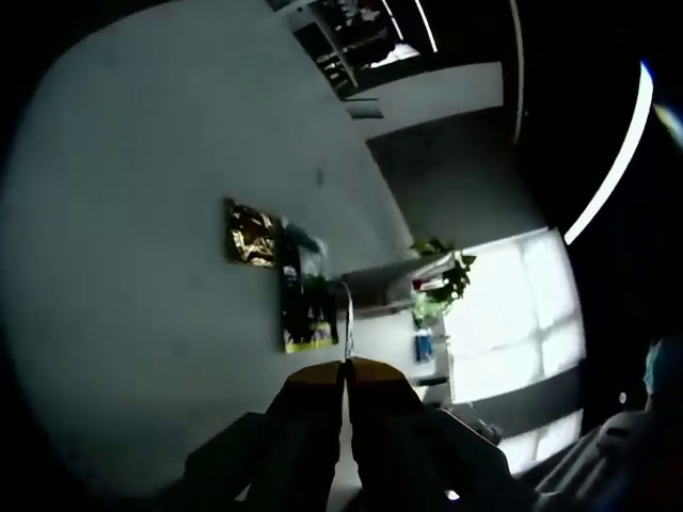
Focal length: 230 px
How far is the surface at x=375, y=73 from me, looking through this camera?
216 centimeters

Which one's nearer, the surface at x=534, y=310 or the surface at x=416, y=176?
The surface at x=534, y=310

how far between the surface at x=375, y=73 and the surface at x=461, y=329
329 centimeters

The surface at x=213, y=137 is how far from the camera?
18 centimeters

